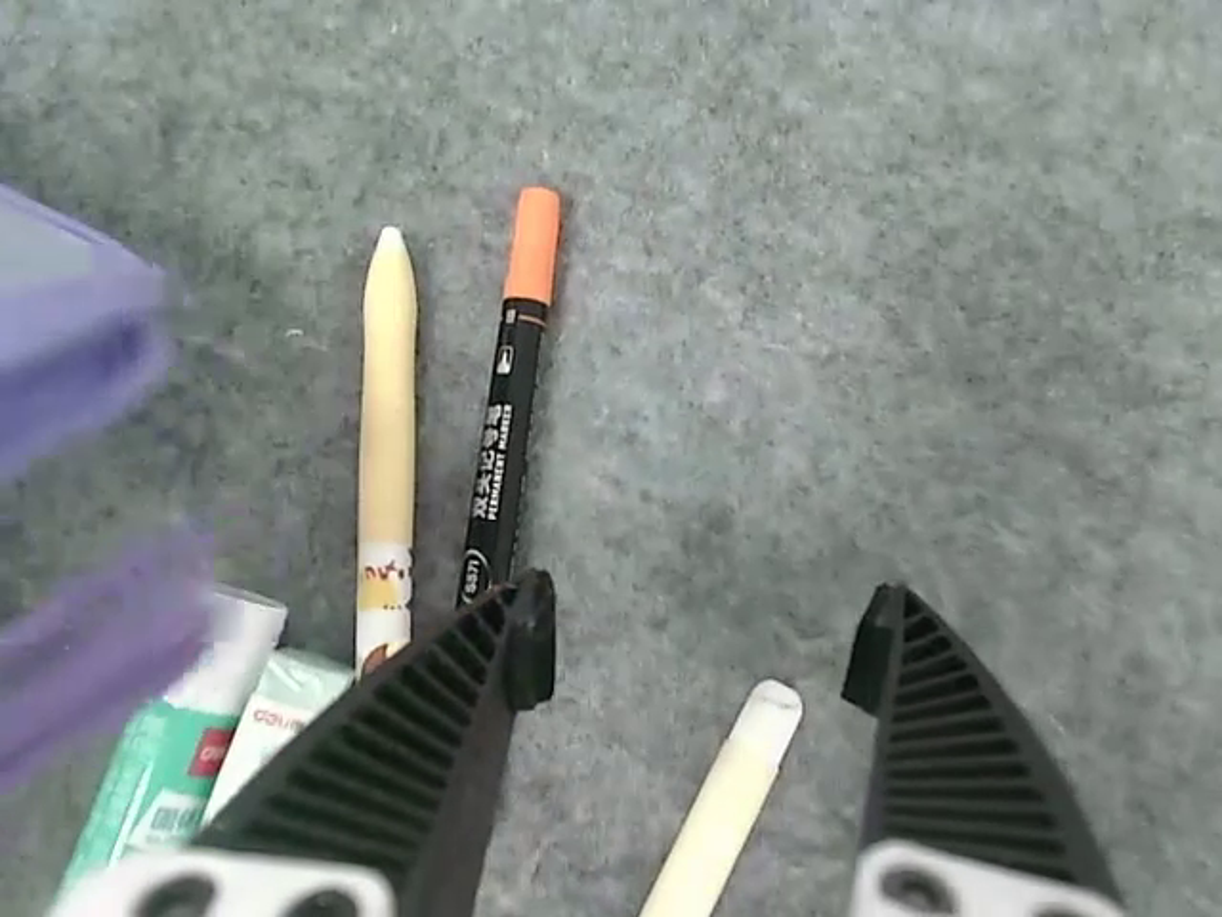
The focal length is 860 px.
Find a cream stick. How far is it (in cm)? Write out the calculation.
Position in the image: (722, 812)
Endpoints: (697, 792), (754, 820)
Span in the image = √((754 − 697)² + (820 − 792)²) = 64 px
Physical span ≈ 1.2 cm
Distance = focal length × physical span / span in the image = 860 × 1.2 / 64 = 16.1 cm
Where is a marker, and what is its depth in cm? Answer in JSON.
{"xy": [506, 413], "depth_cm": 18.1}
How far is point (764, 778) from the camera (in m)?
0.172
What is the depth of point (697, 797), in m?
0.177
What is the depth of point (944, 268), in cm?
20.6
